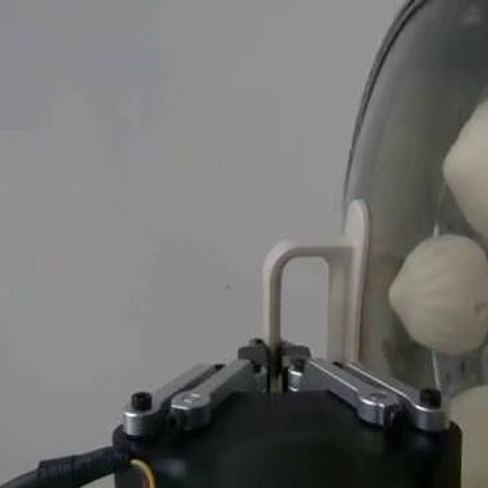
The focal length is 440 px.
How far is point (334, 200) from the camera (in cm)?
53.0
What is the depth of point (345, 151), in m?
0.520
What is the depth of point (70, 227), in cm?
53.0
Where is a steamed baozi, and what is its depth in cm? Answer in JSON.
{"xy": [440, 291], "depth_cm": 26.9}
